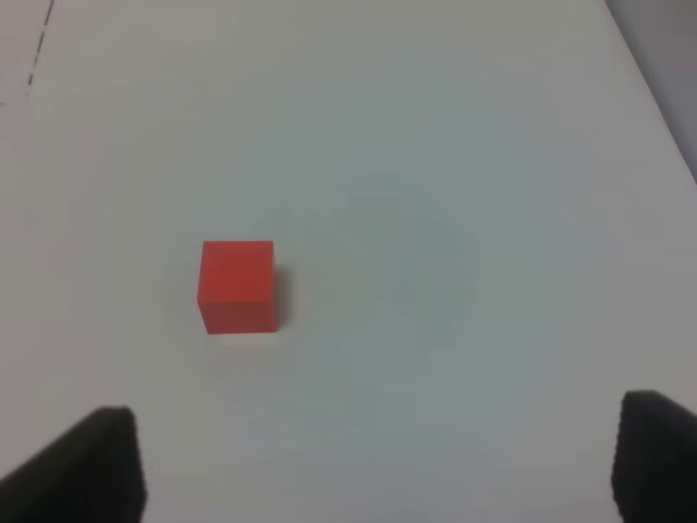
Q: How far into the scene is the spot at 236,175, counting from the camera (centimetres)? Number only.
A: 47.0
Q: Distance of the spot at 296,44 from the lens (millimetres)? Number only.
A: 561
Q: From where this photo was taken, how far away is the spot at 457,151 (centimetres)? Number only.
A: 49.7
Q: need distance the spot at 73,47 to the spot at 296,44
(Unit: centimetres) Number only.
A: 18.0
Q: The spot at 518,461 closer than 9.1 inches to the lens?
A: No
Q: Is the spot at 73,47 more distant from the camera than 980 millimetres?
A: No
